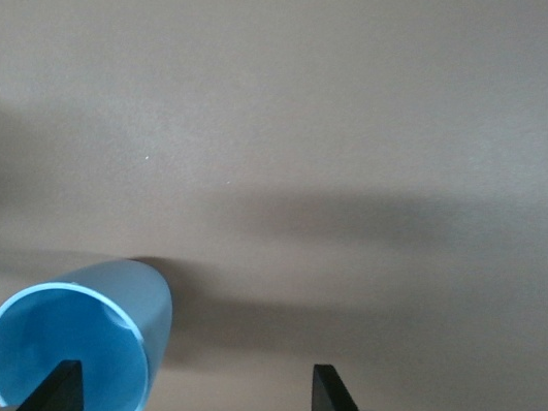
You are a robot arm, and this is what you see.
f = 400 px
Sighting down the gripper, is the blue cup within 1 in of that line?
(1) Yes (2) No
Answer: 2
Tell me how far into the scene the blue cup sits, measured from the camera.
(1) 11 in (2) 2 in (3) 6 in (4) 3 in
Answer: 1
